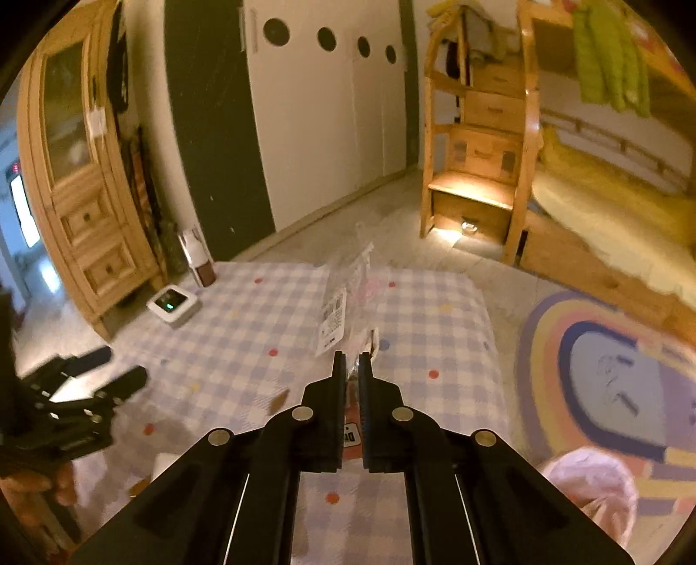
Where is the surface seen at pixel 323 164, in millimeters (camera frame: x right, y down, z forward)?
(-159, -747, 1392)

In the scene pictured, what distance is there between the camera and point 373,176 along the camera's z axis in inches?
72.39

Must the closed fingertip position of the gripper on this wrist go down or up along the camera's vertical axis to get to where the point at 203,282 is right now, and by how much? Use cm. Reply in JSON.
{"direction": "up", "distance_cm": 5.7}

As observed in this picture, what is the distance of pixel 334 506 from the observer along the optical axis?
0.483ft

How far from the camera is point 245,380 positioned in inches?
9.37

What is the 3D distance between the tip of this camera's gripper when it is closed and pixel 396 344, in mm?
142

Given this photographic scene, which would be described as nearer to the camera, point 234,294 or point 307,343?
point 307,343

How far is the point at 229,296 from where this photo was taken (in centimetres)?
34.2

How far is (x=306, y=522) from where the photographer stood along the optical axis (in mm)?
137

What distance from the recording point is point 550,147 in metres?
1.19

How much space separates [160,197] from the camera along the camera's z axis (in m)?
1.04

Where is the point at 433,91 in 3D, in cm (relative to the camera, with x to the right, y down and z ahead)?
(35.0, -86.8, 85.5)

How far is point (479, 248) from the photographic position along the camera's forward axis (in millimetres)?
1197

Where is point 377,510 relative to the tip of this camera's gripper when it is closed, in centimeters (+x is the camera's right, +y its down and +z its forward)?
(1.7, 11.3, 1.4)

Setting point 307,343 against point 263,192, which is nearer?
point 307,343

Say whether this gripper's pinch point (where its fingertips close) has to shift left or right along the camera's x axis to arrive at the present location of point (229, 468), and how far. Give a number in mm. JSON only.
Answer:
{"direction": "left", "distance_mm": 32}

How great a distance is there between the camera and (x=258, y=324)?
298 mm

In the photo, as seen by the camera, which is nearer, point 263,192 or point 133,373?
point 133,373

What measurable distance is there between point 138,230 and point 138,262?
0.461 feet

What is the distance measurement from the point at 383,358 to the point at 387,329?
3.9 cm

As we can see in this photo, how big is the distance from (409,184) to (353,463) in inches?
84.80

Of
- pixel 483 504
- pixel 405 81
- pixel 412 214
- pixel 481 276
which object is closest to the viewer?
pixel 483 504

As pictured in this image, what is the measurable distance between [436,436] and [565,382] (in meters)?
0.86

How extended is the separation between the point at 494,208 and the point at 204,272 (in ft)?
4.01

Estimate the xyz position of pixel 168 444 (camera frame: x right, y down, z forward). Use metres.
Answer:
(-0.170, 0.138, 0.177)

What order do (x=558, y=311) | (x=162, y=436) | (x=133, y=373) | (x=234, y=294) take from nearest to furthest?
1. (x=133, y=373)
2. (x=162, y=436)
3. (x=234, y=294)
4. (x=558, y=311)

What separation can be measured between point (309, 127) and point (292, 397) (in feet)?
4.55
